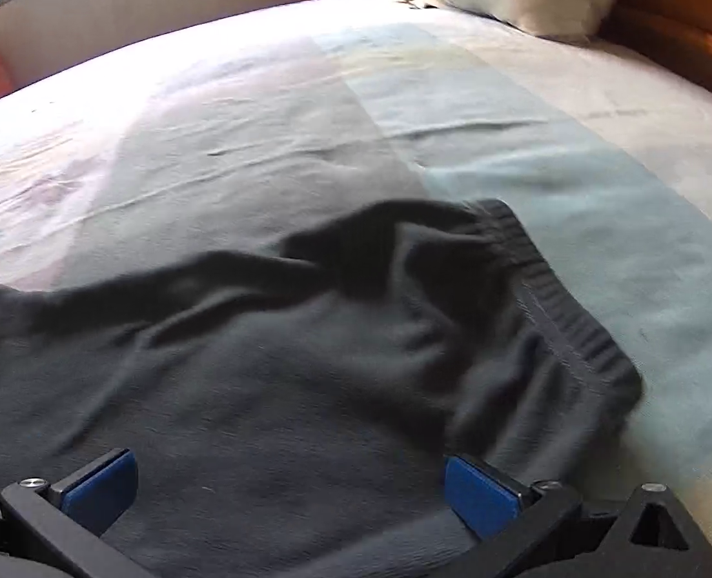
Point <605, 94> sits 0.410 m from the camera.
Point <655, 448> sits 0.141 m from the camera.
Point <335, 382> sits 0.173 m from the camera.
Point <262, 185> sits 0.319 m from the camera.
Point <634, 372> sits 0.133 m from the camera.
Point <255, 313> sits 0.209 m from the camera.
From the lens, point <668, 189> is about 0.263 m away.
